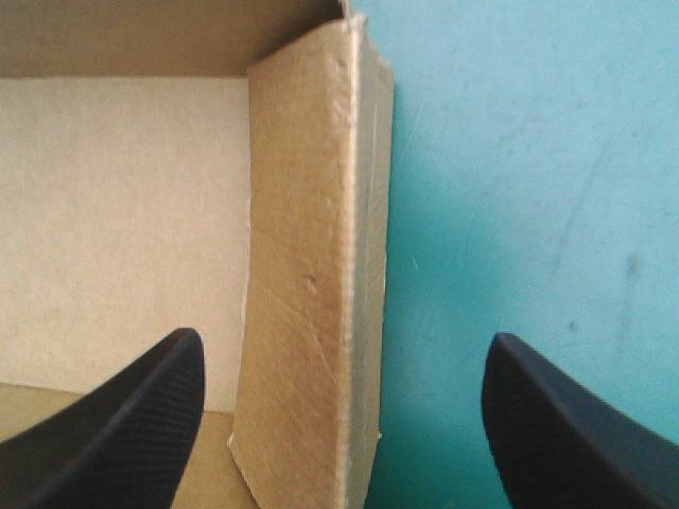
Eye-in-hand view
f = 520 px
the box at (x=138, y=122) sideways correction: left 10.6 cm
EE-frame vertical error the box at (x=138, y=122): up 2.8 cm
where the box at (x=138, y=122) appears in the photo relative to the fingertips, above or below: above
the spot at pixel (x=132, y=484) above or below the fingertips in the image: below
